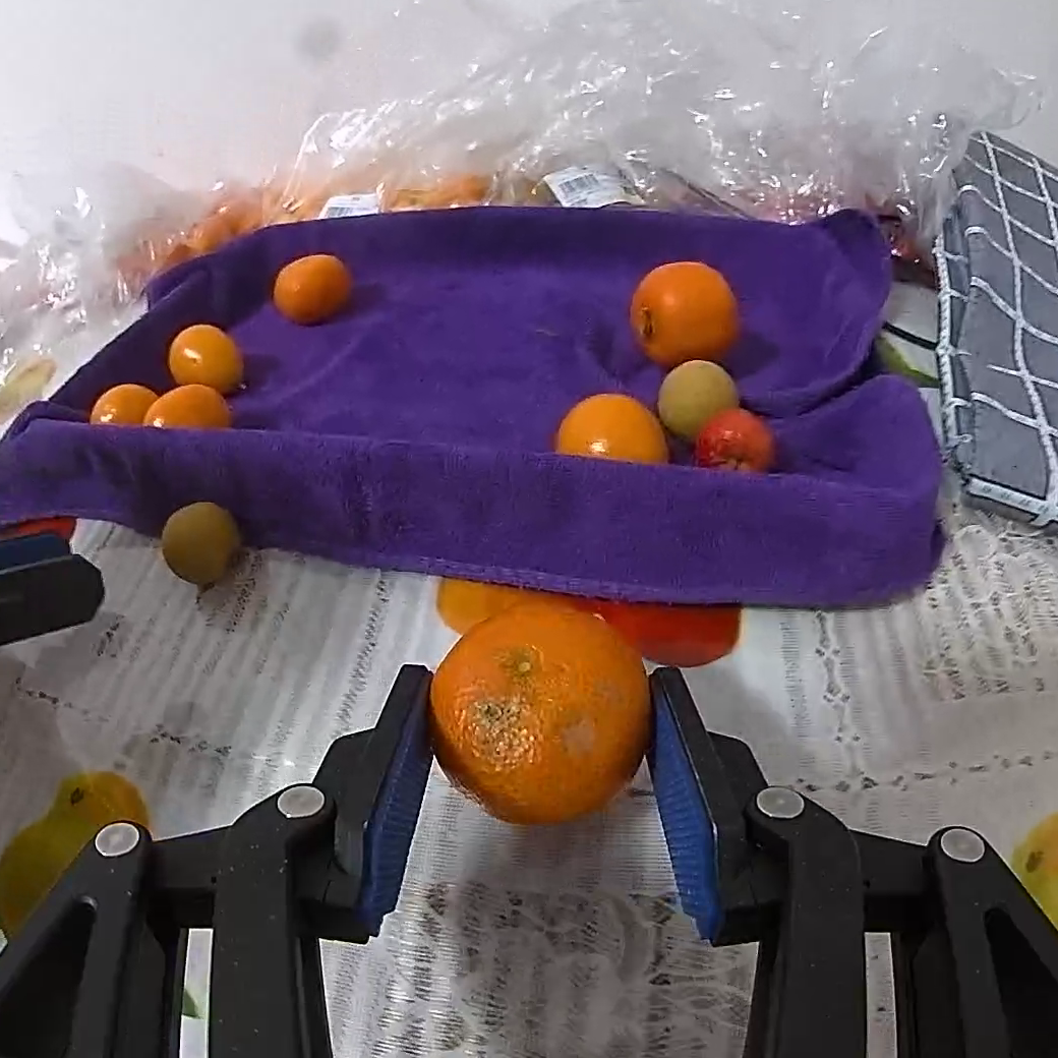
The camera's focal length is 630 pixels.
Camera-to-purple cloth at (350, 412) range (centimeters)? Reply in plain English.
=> Around 23.3 centimetres.
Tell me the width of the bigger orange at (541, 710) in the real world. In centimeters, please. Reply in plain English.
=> Looks like 3.8 centimetres.
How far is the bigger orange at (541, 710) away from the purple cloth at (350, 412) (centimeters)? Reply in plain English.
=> 17.1 centimetres
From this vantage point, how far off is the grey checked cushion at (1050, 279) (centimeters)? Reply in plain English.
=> It's roughly 22.9 centimetres from the lens.
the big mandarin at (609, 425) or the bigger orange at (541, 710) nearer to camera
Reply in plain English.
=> The bigger orange, I think.
